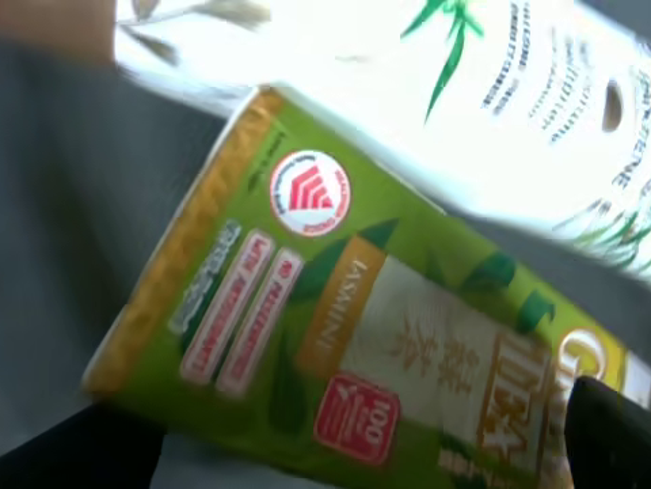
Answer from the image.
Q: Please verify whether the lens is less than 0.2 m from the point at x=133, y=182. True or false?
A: true
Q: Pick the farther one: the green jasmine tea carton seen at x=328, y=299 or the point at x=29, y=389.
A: the point at x=29, y=389
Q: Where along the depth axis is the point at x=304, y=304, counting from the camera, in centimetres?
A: 7.6 cm
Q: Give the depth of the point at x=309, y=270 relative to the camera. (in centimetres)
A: 7.7 cm
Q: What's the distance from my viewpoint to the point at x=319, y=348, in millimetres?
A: 76 mm
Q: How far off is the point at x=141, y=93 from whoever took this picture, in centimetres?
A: 10.9 cm
